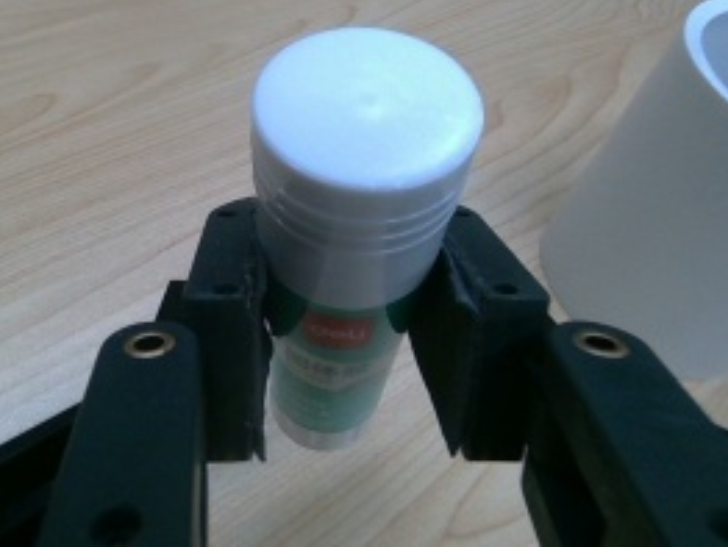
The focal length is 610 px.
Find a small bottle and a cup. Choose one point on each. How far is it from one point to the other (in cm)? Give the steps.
Small bottle: pixel (365, 95), depth ≈ 7.5 cm
Cup: pixel (704, 242), depth ≈ 16.5 cm
Difference across the image ≈ 10.9 cm
Depth difference = 16.5 - 7.5 = 9.0 cm
Distance = √(difference across the image² + depth difference²) = √(10.9² + 9.0²) = 14.1 cm
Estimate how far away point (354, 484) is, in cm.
17.3
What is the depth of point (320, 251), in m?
0.08
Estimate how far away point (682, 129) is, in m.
0.16
